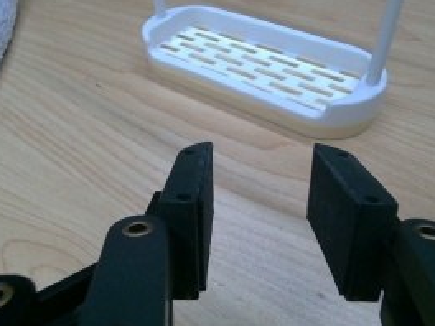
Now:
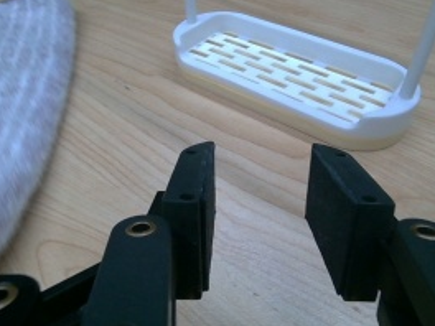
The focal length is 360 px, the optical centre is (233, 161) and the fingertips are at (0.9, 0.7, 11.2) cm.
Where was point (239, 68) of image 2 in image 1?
[210, 61]
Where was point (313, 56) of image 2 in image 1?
[284, 47]
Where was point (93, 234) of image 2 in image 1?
[59, 232]
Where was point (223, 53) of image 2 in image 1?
[193, 47]
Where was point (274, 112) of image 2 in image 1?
[244, 104]
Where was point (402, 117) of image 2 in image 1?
[370, 104]
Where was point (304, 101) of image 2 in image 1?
[272, 91]
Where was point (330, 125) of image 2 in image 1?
[299, 115]
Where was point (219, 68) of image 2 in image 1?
[190, 62]
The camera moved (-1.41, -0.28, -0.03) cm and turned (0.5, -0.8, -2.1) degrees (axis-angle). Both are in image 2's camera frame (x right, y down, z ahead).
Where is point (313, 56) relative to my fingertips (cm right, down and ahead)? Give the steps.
Same point in image 1: (284, 47)
Lens distortion: small
With the camera's turn undone = (284, 47) rotated by (-0.5, 0.8, 2.1) degrees = (293, 52)
Disparity in x = 293 - 313 = -20 px
Pixels from centre = 293 - 233 = 60 px
Depth = (focal length * move right - pixels from centre * move ahead) / disparity = (360 * (-1.41) - 60 * (-0.03)) / (-20) = (-507.6 - (-1.8)) / (-20) = -505.8 / (-20) = 25.3 cm
Right of the camera = (x - centre x) * depth / focal length = (313 - 233) * 25.3 / 360 = 5.6 cm
Down from the camera = (y - centre y) * depth / focal length = (56 - 161) * 25.3 / 360 = -7.4 cm
From the fingertips = (right, down, depth) - fingertips = (5.6, -7.4, 25.3) - (0.9, 0.7, 11.2) = (4.7, -8.1, 14.1) cm
If I closed now, would that point be between the fingertips? no
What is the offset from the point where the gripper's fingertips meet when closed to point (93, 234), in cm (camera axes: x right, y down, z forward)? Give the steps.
Same point in image 1: (59, 232)
Lens distortion: small
With the camera's turn undone = (59, 232) rotated by (-0.5, 0.8, 2.1) degrees = (62, 228)
Disparity in x = 62 - 93 = -31 px
Pixels from centre = 62 - 233 = -171 px
Depth = (focal length * move right - pixels from centre * move ahead) / disparity = (360 * (-1.41) - (-171) * (-0.03)) / (-31) = (-507.6 - 5.13) / (-31) = -512.73 / (-31) = 16.5 cm
Right of the camera = (x - centre x) * depth / focal length = (93 - 233) * 16.5 / 360 = -6.4 cm
Down from the camera = (y - centre y) * depth / focal length = (234 - 161) * 16.5 / 360 = 3.3 cm
From the fingertips = (right, down, depth) - fingertips = (-6.4, 3.3, 16.5) - (0.9, 0.7, 11.2) = (-7.3, 2.6, 5.3) cm
If I closed now, would that point be between the fingertips? no
